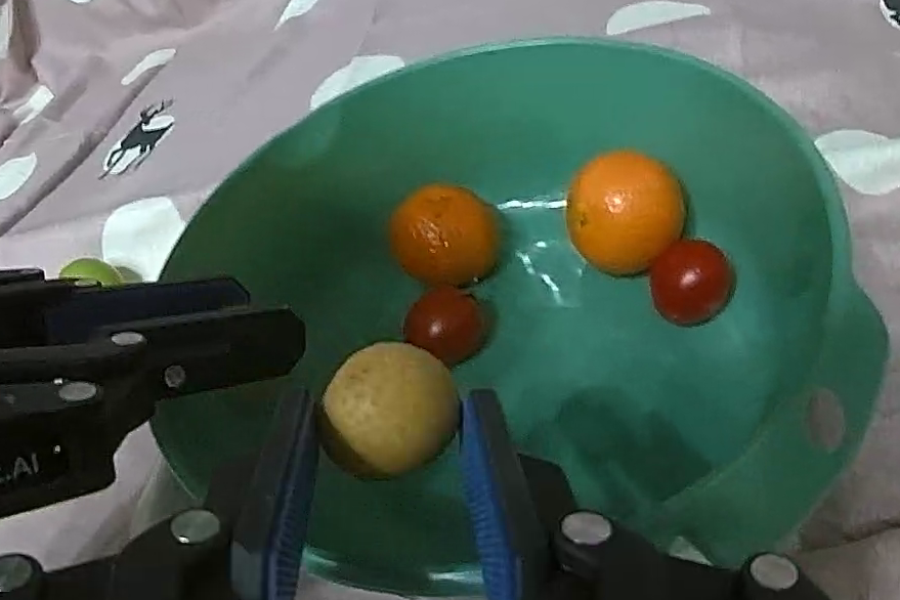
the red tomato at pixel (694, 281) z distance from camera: 194 mm
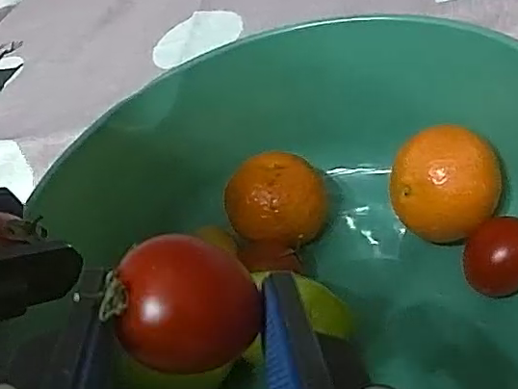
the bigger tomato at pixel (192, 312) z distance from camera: 104 mm
